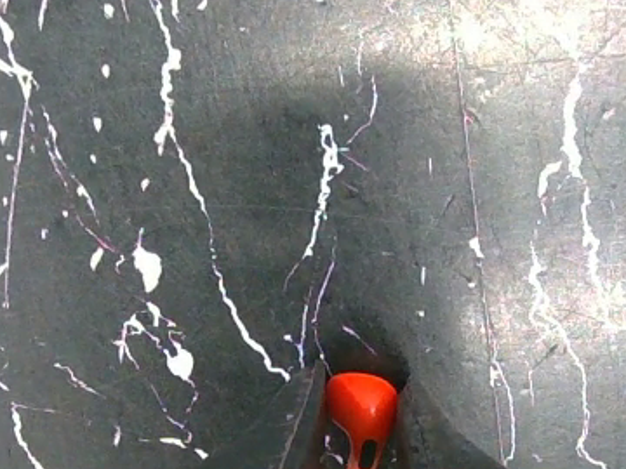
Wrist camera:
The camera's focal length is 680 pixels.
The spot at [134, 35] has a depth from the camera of 5.5 in.
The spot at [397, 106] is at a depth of 5.5 in.
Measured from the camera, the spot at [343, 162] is 5.6 in away.
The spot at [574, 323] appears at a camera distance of 5.6 in.
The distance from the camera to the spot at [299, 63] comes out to 5.5 in.
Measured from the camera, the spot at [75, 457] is 6.2 in away.
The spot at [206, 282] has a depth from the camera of 5.8 in.
